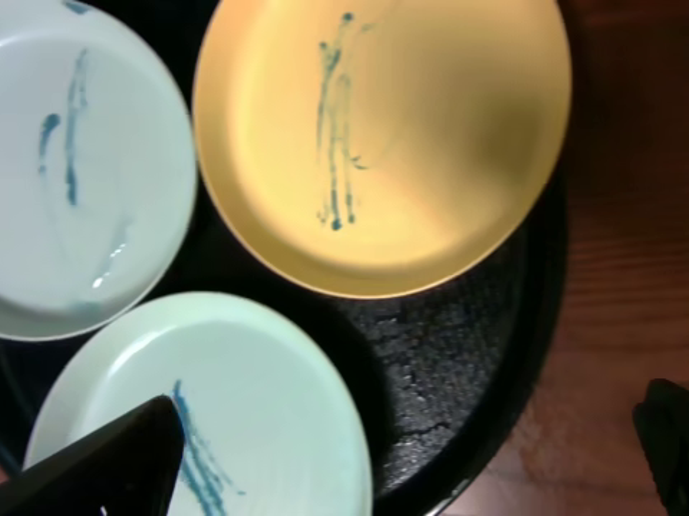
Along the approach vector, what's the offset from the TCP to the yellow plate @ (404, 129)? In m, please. 0.159 metres
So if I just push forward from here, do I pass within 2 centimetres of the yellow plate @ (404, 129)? No
